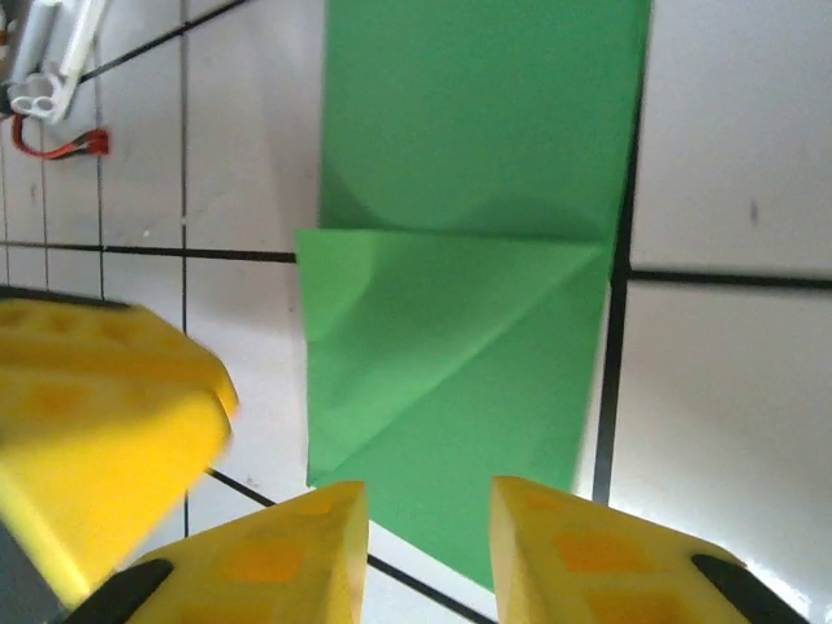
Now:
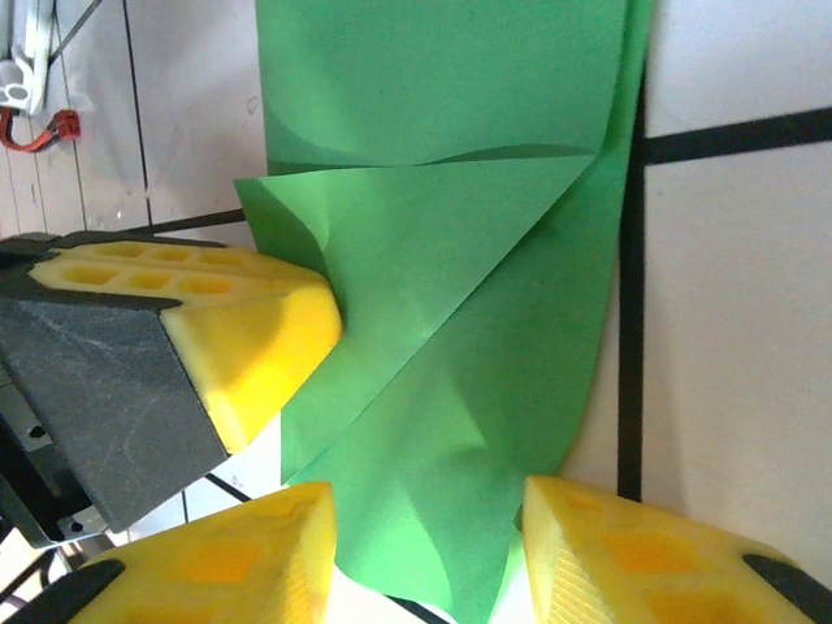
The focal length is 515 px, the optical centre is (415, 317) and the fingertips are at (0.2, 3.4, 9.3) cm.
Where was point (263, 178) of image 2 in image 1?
[320, 230]
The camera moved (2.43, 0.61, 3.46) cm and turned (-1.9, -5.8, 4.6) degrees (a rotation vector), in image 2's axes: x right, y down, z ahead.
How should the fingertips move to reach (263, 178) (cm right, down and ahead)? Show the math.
Same point in image 1: (320, 230)
Lens distortion: small
Corrected for the turn = (320, 230) rotated by (1.9, 5.8, -4.6) degrees = (365, 219)
Parallax in x = 365 - 263 = 102 px
Pixels from centre = 365 - 415 = -50 px
Depth = (focal length * move right - pixels from centre * move ahead) / parallax = (515 * 2.43 - (-50) * 3.46) / 102 = (1251.45 - (-173)) / 102 = 1424.45 / 102 = 14.0 cm
Right of the camera = (x - centre x) * depth / focal length = (263 - 415) * 14.0 / 515 = -4.1 cm
Down from the camera = (y - centre y) * depth / focal length = (178 - 317) * 14.0 / 515 = -3.8 cm
Offset = (right, down, depth) - fingertips = (-4.1, -3.8, 14.0) - (0.2, 3.4, 9.3) = (-4.3, -7.2, 4.7) cm
Between the fingers? no
